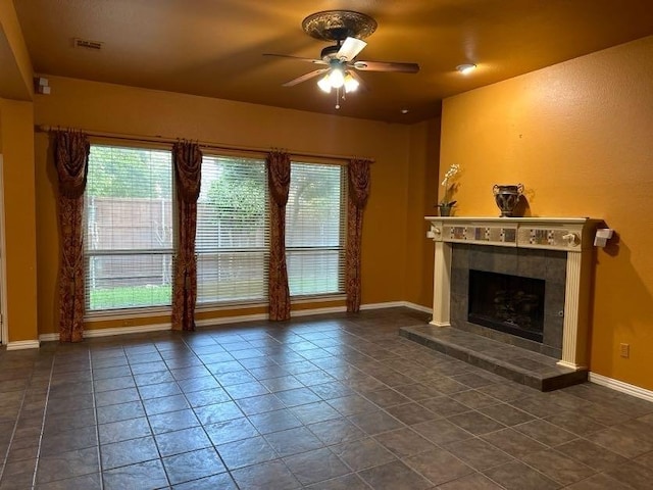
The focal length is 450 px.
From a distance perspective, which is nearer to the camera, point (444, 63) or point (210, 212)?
point (444, 63)

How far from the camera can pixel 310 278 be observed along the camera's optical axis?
21.3 ft

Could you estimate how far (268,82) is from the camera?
4.90 metres

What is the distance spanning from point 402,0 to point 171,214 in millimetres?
3692

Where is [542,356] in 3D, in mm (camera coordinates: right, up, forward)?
(2005, -1038, 4219)

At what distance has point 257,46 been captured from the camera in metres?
3.87

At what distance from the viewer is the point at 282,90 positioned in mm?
5207

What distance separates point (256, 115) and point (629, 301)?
15.0 ft

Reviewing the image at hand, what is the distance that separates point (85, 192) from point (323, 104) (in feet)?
9.92

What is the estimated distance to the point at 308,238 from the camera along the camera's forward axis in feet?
21.1

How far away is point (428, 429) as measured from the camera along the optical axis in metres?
3.02

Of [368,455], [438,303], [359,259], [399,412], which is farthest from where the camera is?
[359,259]

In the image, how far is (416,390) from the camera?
3.70 meters

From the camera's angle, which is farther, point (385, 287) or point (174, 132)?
point (385, 287)

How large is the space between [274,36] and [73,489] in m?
3.31

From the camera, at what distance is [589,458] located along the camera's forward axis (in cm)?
268

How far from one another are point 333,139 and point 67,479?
16.7 feet

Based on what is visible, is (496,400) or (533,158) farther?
(533,158)

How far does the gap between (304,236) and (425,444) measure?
12.9 ft

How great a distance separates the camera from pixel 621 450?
2779 millimetres

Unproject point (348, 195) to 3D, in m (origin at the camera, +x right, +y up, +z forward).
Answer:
(0.32, 0.72, 6.59)

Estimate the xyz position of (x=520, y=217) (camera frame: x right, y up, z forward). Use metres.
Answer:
(1.87, 0.26, 4.38)

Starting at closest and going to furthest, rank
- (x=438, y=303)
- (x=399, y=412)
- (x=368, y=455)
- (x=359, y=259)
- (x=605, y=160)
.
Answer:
(x=368, y=455)
(x=399, y=412)
(x=605, y=160)
(x=438, y=303)
(x=359, y=259)
